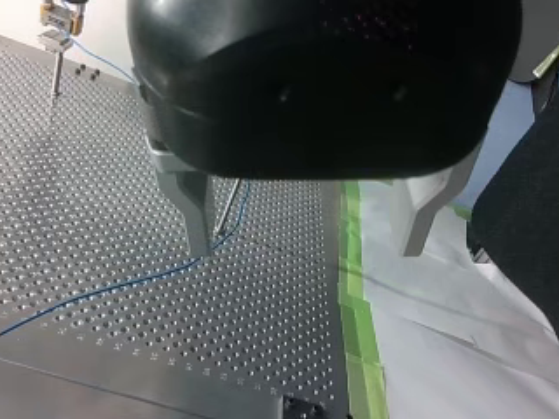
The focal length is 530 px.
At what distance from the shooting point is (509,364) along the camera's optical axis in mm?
817

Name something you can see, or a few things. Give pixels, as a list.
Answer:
- post (227, 206)
- cable (63, 304)

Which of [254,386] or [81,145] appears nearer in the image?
[254,386]

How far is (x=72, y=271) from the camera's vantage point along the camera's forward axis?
2.050 feet

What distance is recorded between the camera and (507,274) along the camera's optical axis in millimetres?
1046

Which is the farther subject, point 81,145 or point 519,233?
point 519,233

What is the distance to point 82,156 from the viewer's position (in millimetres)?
823

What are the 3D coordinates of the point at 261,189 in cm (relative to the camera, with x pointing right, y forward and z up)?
(-3.3, 94.1, 3.6)

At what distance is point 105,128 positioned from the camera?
2.985ft

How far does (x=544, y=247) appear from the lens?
97.8 cm

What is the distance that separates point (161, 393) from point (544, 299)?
0.75 metres

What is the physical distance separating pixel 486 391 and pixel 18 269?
2.067 feet

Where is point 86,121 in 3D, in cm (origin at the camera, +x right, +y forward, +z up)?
(-33.1, 90.8, 15.1)

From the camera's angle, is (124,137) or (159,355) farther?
(124,137)

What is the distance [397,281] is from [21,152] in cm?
61.6

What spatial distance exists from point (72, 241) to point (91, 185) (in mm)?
129

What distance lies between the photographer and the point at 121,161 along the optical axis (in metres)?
0.85

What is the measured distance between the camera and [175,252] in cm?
72.0
